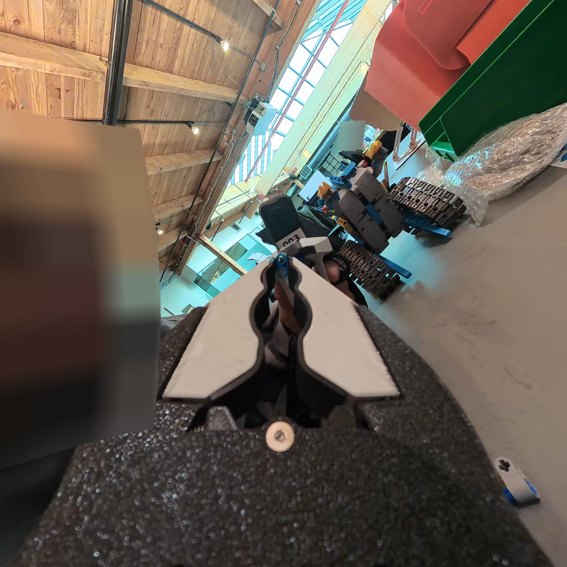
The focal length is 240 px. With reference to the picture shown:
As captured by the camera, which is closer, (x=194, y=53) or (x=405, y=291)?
(x=405, y=291)

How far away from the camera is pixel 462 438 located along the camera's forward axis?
0.055m

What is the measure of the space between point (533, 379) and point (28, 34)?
10.664 ft

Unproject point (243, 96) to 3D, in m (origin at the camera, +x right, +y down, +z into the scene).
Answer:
(-0.692, -3.276, 4.210)

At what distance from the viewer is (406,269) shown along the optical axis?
0.338 meters

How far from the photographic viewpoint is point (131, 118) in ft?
9.688

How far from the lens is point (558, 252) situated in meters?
0.172

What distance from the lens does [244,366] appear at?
0.071m

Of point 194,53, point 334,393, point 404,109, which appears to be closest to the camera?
point 334,393

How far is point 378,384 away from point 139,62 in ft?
12.641

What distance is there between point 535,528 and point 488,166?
0.298 meters

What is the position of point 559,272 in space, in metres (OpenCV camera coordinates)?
(0.186, -0.007, 0.161)

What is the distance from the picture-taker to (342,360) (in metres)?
0.073

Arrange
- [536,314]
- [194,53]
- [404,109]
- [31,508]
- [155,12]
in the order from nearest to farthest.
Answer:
[536,314] < [31,508] < [404,109] < [155,12] < [194,53]

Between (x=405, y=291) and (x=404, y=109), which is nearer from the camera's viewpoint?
(x=405, y=291)

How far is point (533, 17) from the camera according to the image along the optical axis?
0.378 meters

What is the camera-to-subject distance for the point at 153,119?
3231mm

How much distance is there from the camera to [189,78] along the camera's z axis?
326.4 centimetres

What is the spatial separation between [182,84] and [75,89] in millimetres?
1241

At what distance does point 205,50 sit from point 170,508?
4.518m

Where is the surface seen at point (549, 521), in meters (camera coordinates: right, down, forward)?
(0.107, 0.096, 0.096)

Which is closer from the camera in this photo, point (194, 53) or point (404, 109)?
point (404, 109)

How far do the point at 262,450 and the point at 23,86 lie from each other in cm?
327.1
